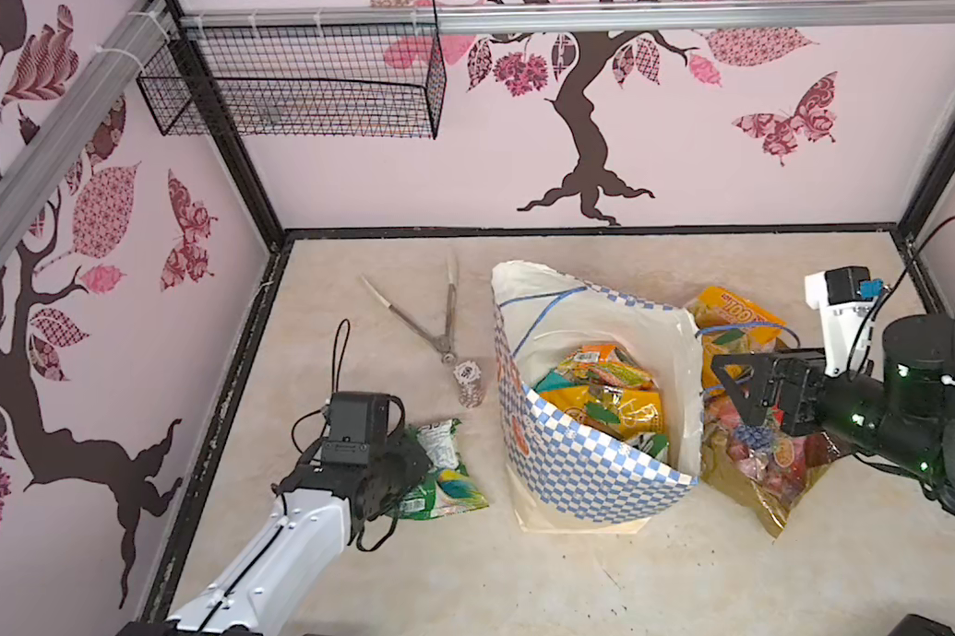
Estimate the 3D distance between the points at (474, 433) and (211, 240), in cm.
53.2
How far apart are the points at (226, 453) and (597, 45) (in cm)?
81.2
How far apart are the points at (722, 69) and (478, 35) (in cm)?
37.9
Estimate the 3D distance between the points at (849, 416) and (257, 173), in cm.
103.3
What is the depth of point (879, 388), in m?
0.541
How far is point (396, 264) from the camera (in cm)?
120.3
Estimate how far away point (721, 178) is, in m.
1.210
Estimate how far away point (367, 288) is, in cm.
113.4
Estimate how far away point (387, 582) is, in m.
0.859
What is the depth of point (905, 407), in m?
0.485
